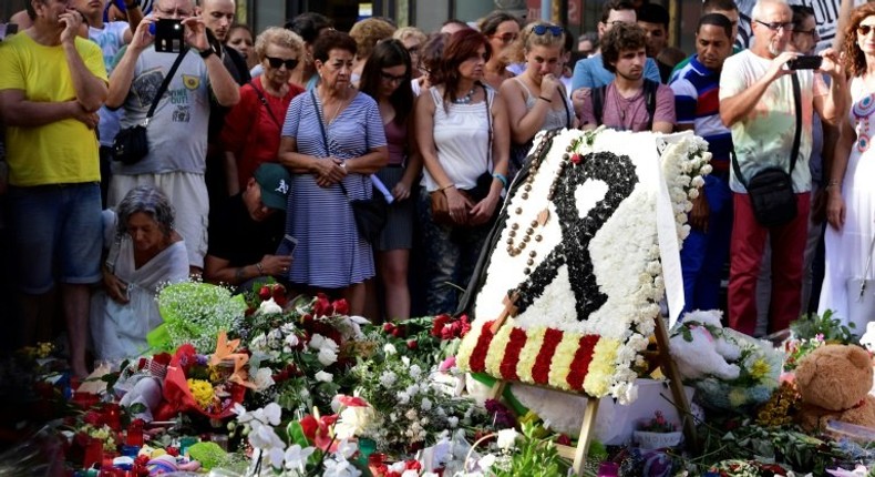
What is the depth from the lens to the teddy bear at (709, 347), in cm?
1163.9
